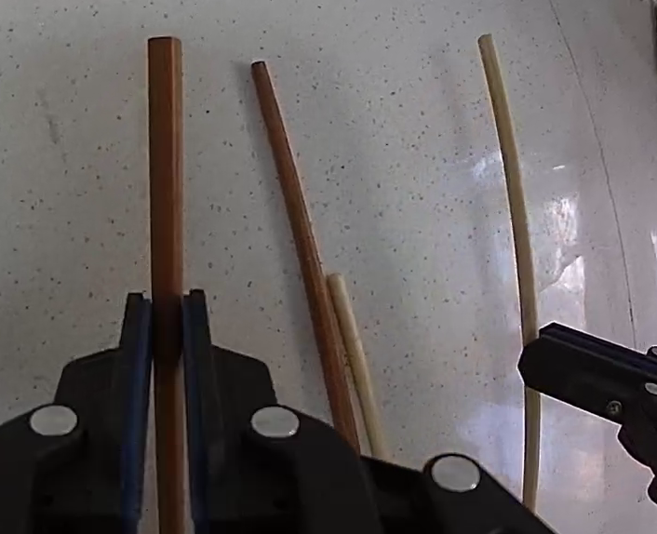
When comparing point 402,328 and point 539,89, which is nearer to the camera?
point 402,328

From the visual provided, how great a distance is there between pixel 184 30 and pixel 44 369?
0.12 metres

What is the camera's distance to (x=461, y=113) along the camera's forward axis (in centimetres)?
22.7

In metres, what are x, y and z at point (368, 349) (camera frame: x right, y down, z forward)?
(0.014, 0.029, 0.199)

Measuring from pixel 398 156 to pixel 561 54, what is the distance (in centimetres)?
13.1

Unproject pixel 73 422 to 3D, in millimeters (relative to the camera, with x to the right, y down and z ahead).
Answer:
(-36, 24, 76)

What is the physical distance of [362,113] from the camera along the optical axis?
8.01 inches

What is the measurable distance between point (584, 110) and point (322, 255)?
0.574 ft

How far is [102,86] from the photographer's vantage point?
0.524 ft

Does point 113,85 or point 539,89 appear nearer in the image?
point 113,85

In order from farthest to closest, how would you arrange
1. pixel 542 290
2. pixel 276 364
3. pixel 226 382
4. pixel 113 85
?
pixel 542 290, pixel 276 364, pixel 113 85, pixel 226 382

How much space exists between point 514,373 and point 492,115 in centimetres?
10.8

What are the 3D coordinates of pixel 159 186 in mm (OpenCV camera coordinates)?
(-36, -17, 118)

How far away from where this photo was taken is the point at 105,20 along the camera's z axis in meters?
0.16

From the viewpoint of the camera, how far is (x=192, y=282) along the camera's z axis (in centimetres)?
17.1

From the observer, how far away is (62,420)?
7.6cm

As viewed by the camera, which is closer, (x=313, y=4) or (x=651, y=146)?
(x=313, y=4)

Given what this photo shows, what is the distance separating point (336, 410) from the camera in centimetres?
19.0

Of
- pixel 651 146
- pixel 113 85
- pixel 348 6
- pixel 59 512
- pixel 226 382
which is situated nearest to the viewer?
pixel 59 512

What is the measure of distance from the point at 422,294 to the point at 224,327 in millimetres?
76

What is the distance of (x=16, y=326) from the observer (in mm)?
145

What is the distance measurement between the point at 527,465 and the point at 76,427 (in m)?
0.20

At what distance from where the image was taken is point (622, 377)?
166 mm
